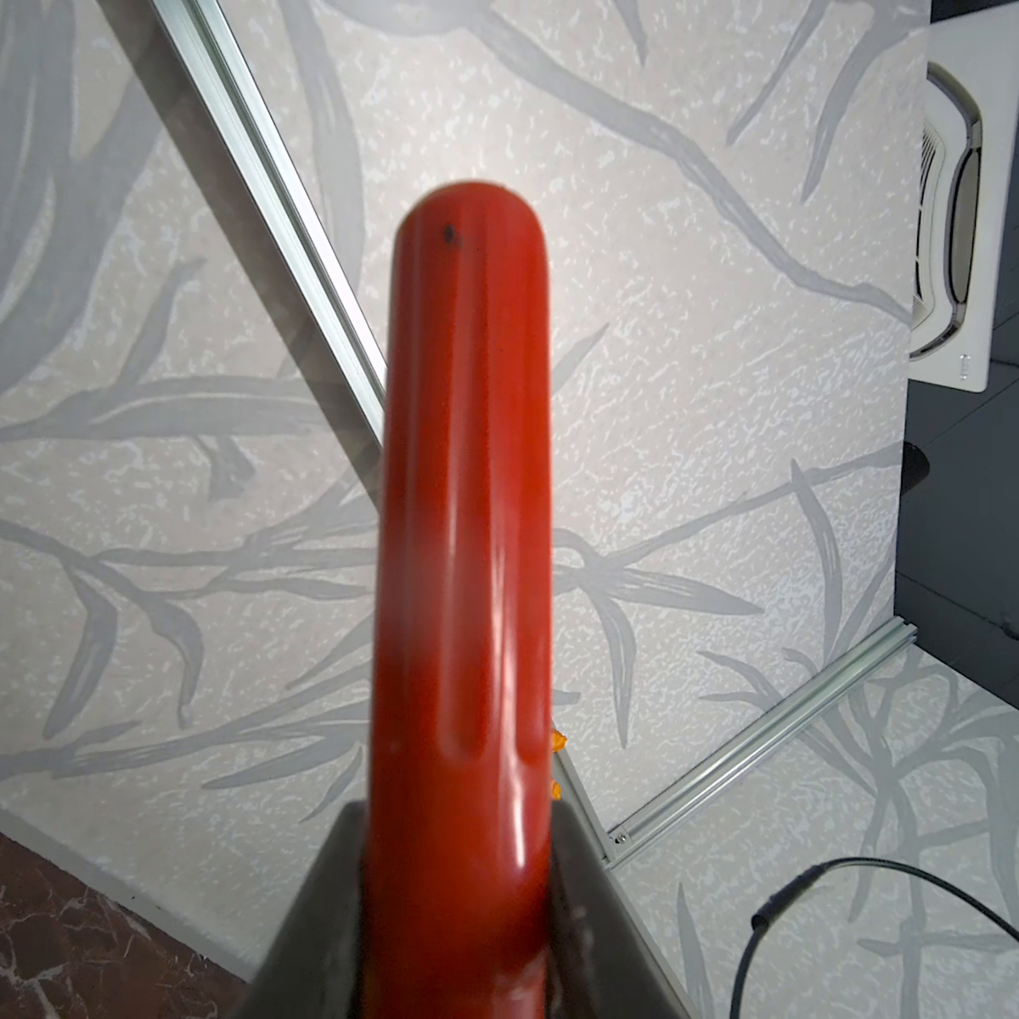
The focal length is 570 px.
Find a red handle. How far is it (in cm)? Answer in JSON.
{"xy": [454, 946], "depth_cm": 6.2}
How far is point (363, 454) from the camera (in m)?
0.45
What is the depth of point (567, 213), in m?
0.44
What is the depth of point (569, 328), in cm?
47.9
